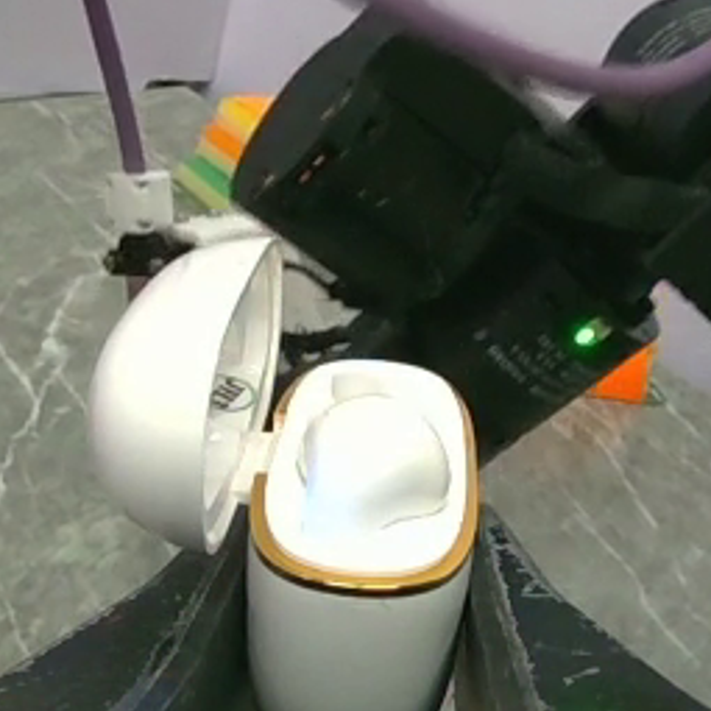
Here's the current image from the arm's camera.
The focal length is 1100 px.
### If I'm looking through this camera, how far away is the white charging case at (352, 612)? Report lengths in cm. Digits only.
11

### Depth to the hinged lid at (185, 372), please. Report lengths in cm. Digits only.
13

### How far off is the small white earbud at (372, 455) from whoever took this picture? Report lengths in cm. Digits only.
12

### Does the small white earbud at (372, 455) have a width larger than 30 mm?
nope

